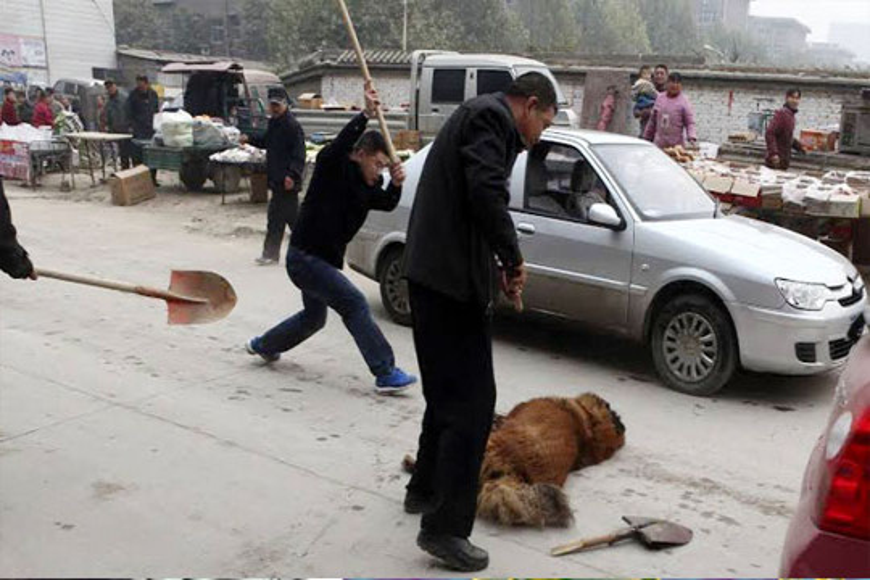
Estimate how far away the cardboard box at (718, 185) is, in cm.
887.5
